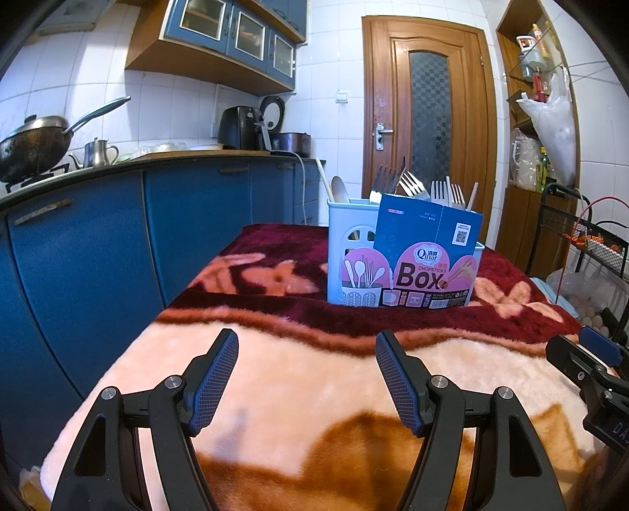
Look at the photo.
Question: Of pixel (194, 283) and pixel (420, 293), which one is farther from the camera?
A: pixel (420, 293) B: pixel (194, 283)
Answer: B

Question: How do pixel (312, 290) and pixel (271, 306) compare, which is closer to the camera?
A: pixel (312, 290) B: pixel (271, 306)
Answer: B

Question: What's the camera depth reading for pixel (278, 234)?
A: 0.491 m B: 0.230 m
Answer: A

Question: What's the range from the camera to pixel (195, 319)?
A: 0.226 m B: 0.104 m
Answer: A

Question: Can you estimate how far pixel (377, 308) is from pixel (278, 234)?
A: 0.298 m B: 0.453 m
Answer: A

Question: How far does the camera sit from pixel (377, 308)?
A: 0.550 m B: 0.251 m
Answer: B

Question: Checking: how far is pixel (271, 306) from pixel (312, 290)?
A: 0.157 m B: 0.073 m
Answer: B

